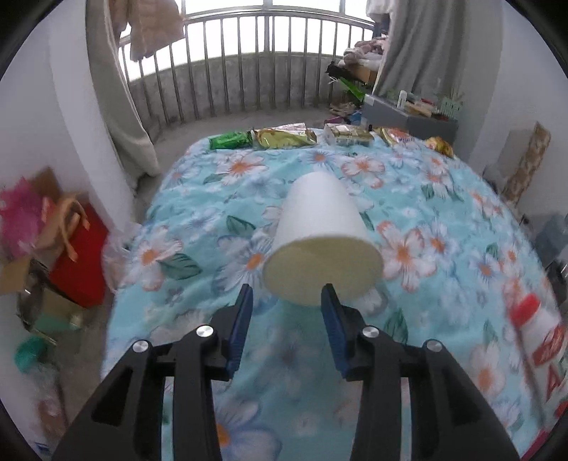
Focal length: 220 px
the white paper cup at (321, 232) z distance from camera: 109 mm.
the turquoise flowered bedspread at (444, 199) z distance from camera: 233 mm.
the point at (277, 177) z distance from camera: 243 mm.
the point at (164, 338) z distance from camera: 131 mm.
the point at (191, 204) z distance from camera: 219 mm.
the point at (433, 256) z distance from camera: 182 mm.
